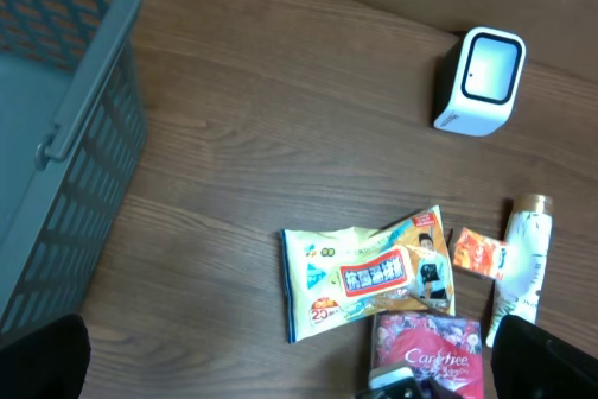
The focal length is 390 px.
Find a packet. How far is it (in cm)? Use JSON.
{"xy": [362, 271], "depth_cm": 47.3}
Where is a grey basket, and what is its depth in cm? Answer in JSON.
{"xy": [25, 118], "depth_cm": 46.2}
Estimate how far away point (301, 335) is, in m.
0.466
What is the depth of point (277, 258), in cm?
49.9
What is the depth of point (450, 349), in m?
0.446
